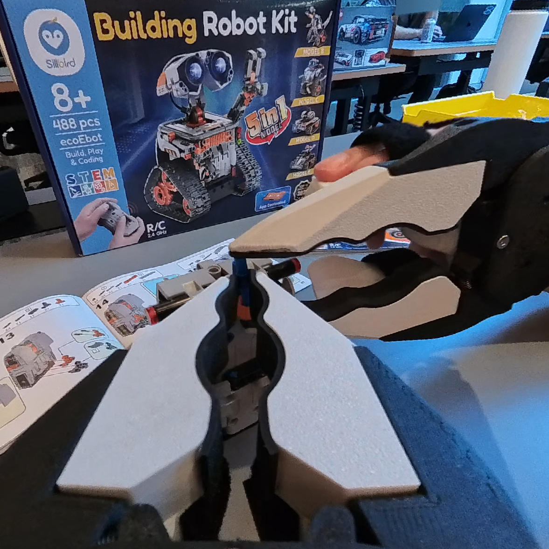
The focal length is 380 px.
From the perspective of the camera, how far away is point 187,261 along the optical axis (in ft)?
1.306

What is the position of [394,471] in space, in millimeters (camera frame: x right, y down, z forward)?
(21, 35, 65)

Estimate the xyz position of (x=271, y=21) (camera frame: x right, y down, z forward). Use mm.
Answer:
(-6, -244, 398)

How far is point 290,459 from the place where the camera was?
66mm

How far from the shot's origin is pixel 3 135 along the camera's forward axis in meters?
1.963

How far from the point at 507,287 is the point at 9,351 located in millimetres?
322

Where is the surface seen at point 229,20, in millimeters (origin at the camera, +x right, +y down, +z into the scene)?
(-45, -234, 377)

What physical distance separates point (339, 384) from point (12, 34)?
36.9 cm

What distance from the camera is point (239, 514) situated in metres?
0.186

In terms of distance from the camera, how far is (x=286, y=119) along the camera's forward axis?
0.458 metres

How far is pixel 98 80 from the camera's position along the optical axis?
34.0cm

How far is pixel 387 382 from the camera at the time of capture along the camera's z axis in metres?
0.085

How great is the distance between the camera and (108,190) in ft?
1.271

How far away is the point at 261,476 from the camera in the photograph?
204 mm
